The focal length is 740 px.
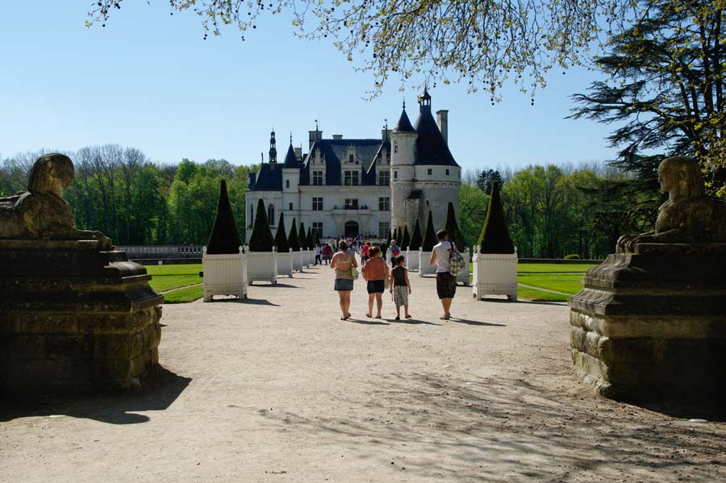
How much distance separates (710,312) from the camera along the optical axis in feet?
20.5

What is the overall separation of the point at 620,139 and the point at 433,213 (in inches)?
1674

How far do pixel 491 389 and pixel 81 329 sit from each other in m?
3.67

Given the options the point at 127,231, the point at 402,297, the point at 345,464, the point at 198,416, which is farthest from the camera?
the point at 127,231

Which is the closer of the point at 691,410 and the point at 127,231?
the point at 691,410

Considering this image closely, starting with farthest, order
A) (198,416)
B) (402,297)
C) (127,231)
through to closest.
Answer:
(127,231) > (402,297) > (198,416)

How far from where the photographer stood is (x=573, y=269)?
1404 inches

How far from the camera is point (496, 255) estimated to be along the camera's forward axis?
17.2 metres

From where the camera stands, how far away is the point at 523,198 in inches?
2975

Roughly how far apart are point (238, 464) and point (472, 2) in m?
6.59

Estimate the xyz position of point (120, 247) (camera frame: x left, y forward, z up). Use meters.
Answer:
(18.50, 56.69, -0.49)

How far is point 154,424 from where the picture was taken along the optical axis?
5406mm

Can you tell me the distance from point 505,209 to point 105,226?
131 feet

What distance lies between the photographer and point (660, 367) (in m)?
6.28

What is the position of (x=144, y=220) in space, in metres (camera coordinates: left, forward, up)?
(21.88, 74.50, 2.10)

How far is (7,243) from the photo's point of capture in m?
6.57

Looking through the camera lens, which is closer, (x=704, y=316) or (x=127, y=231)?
(x=704, y=316)

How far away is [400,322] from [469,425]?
278 inches

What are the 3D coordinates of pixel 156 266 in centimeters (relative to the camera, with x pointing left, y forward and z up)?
(1165, 4200, -141)

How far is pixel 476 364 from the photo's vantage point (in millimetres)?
8164

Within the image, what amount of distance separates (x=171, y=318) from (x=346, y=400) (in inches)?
291

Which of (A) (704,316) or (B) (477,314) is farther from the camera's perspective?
(B) (477,314)

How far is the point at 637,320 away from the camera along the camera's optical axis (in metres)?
6.27
